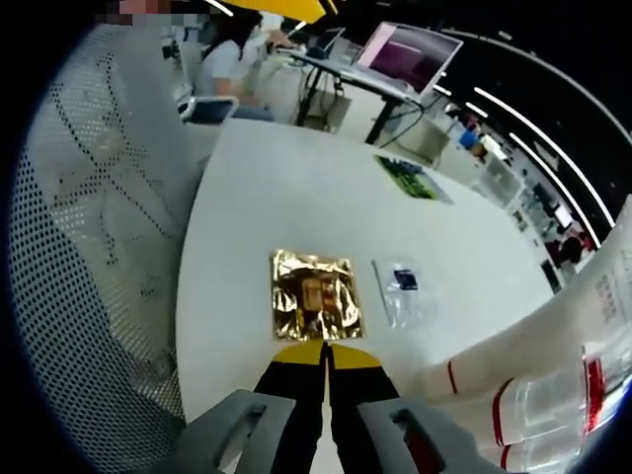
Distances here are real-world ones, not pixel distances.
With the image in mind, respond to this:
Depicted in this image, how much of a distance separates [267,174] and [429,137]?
3.602 meters

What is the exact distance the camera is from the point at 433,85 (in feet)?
1.202

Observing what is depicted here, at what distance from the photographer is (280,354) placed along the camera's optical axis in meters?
0.087

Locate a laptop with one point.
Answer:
(410, 53)

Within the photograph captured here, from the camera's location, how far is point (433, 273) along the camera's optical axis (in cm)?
20.9

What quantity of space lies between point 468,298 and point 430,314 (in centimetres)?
8.5

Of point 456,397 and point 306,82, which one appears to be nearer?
point 456,397

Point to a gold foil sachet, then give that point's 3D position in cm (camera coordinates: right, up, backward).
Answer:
(316, 296), at (-0.9, -3.5, -14.4)

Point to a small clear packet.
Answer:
(400, 283)

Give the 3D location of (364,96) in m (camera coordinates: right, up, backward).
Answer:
(0.301, 1.266, -1.411)

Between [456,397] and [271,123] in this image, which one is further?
[271,123]

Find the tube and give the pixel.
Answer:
[563,331]

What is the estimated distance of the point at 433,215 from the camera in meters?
0.296

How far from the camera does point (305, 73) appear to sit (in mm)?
1070

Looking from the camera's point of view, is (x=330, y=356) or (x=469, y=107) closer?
(x=330, y=356)

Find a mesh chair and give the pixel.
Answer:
(88, 247)

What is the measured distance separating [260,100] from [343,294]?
1543 millimetres

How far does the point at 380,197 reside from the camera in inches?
10.43

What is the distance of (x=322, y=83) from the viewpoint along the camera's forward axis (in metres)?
1.219

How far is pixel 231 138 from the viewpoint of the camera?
23.5 cm

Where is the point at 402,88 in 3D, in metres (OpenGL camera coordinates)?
(0.190, 0.410, -0.402)

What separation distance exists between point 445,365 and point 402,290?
0.263 feet
